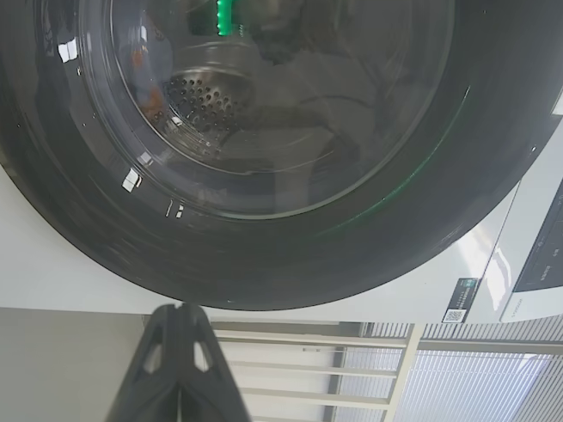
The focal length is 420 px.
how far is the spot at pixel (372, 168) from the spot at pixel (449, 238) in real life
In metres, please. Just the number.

0.088

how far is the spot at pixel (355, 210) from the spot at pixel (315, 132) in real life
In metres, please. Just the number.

0.078

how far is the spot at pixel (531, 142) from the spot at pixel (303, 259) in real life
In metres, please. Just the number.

0.196

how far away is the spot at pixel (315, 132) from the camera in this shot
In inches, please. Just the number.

15.6

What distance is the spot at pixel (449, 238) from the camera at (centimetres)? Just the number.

39.1

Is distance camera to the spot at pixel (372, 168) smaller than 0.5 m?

yes

